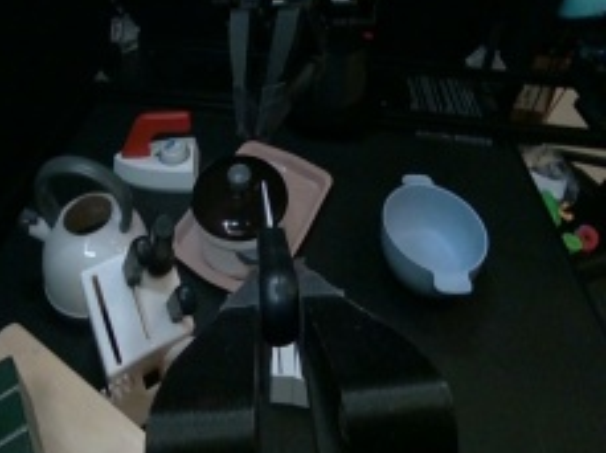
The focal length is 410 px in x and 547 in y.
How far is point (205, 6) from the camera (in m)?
0.750
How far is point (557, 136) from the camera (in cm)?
60.6
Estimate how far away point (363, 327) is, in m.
0.096
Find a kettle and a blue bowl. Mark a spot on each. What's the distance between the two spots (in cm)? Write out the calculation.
Kettle: pixel (86, 239), depth ≈ 40.8 cm
Blue bowl: pixel (432, 234), depth ≈ 48.6 cm
Offset across the image ≈ 37.7 cm
Depth offset = 48.6 - 40.8 = 7.8 cm
Distance = √(offset across the image² + depth offset²) = √(37.7² + 7.8²) = 38.5 cm
